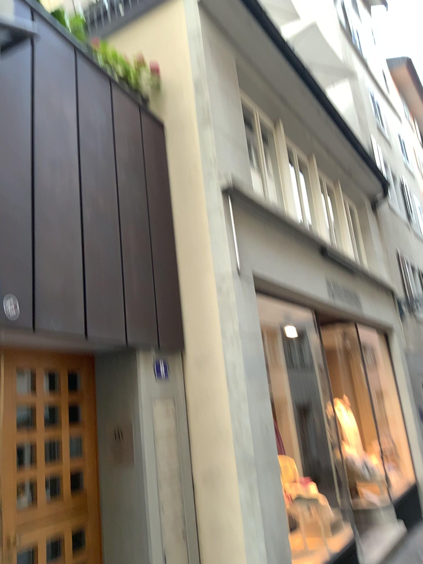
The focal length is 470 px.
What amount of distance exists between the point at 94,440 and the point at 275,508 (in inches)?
57.6

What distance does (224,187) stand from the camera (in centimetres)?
439

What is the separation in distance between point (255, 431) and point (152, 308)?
1.28 meters

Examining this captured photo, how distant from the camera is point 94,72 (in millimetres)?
3791

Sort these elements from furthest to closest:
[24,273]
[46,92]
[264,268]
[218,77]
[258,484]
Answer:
1. [218,77]
2. [264,268]
3. [258,484]
4. [46,92]
5. [24,273]

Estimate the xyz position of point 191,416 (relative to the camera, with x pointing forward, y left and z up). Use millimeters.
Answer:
(4012, 176, -1155)

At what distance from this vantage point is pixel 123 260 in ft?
11.7

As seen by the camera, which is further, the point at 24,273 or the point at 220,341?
the point at 220,341

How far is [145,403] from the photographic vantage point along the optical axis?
3.52 metres

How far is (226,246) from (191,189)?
0.68 m

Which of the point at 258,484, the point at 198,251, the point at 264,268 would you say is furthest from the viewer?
the point at 264,268

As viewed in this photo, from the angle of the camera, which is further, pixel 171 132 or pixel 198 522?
pixel 171 132

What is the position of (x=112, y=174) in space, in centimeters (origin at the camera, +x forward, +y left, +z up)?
(367, 78, 83)

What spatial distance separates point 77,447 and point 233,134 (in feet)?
10.7

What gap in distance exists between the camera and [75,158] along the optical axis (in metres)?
3.27

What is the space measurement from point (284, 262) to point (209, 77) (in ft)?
6.71

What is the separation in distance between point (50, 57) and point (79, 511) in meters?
3.16

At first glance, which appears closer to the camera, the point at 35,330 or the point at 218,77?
the point at 35,330

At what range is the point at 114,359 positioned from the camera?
11.9 ft

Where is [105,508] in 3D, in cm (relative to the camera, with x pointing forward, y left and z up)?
(337, 76, -163)

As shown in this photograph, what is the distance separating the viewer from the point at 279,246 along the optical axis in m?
4.91

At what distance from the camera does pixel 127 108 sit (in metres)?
4.12

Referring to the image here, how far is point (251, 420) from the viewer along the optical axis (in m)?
3.79
